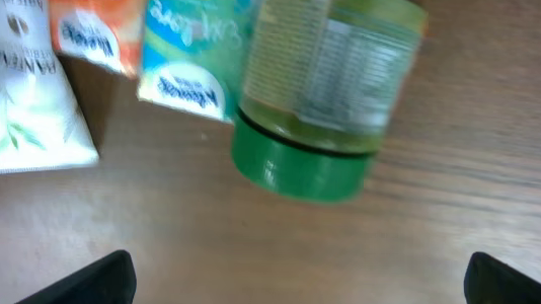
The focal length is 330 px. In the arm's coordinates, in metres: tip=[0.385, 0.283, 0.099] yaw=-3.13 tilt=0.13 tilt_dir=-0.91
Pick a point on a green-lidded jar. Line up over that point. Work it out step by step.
Green-lidded jar: at (324, 81)
Spot straight below the gripper: (304, 203)
Gap right in the image ≈ 0.007 m
Gap up in the image ≈ 0.049 m
Image right, in the arm's axes = (cos(yaw), sin(yaw)) = (cos(-3.13), sin(-3.13)) = (-1.000, -0.012)
Image up, in the arm's axes = (-sin(yaw), cos(yaw)) = (0.012, -1.000)
Move = gap right × image right + gap up × image up = 0.007 × (-1.000, -0.012) + 0.049 × (0.012, -1.000) = (-0.006, -0.049) m
New position = tip + move = (0.385, 0.283) + (-0.006, -0.049) = (0.379, 0.234) m
Distance to move = √((-0.006)² + (-0.049)²) = 0.049 m
Lined up before moving (within 0.02 m)? 0.049 ≥ 0.02, so no
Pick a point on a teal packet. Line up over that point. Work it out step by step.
Teal packet: at (199, 40)
Spot straight below the gripper: (304, 203)
Gap right in the image ≈ -0.050 m
Gap up in the image ≈ 0.063 m
Image right, in the arm's axes = (cos(yaw), sin(yaw)) = (cos(-3.13), sin(-3.13)) = (-1.000, -0.012)
Image up, in the arm's axes = (-sin(yaw), cos(yaw)) = (0.012, -1.000)
Move = gap right × image right + gap up × image up = -0.050 × (-1.000, -0.012) + 0.063 × (0.012, -1.000) = (0.051, -0.062) m
New position = tip + move = (0.385, 0.283) + (0.051, -0.062) = (0.436, 0.221) m
Distance to move = √(0.051² + (-0.062)²) = 0.080 m
Lined up before moving (within 0.02 m)? 0.080 ≥ 0.02, so no
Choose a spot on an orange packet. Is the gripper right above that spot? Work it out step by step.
Orange packet: at (91, 10)
Spot straight below the gripper: (304, 203)
Gap right in the image ≈ -0.101 m
Gap up in the image ≈ 0.075 m
Image right, in the arm's axes = (cos(yaw), sin(yaw)) = (cos(-3.13), sin(-3.13)) = (-1.000, -0.012)
Image up, in the arm's axes = (-sin(yaw), cos(yaw)) = (0.012, -1.000)
Move = gap right × image right + gap up × image up = -0.101 × (-1.000, -0.012) + 0.075 × (0.012, -1.000) = (0.102, -0.074) m
New position = tip + move = (0.385, 0.283) + (0.102, -0.074) = (0.487, 0.209) m
Distance to move = √(0.102² + (-0.074)²) = 0.126 m
Lined up (within 0.02 m)? 0.126 ≥ 0.02, so no
